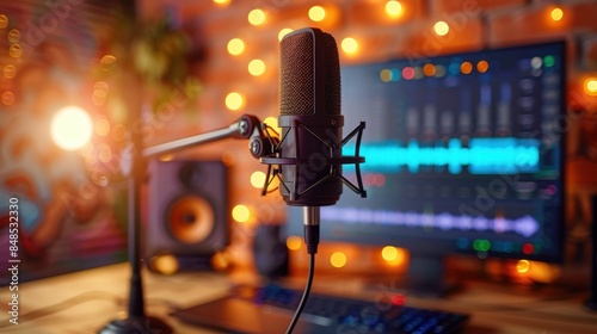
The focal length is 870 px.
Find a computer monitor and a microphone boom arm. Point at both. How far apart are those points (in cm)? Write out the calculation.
Computer monitor: pixel (456, 156), depth ≈ 146.0 cm
Microphone boom arm: pixel (229, 131), depth ≈ 117.4 cm
Gap in the image plane ≈ 35.9 cm
Depth gap = 146.0 − 117.4 = 28.6 cm
Total distance = √(gap in the image plane² + depth gap²) = √(35.9² + 28.6²) = 45.9 cm
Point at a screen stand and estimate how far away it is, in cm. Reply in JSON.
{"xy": [426, 277], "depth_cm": 150.9}
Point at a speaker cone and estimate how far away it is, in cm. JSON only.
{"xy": [190, 218], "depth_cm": 172.1}
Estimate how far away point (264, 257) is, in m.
1.630
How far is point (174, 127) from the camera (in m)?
1.974
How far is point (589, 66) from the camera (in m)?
1.477
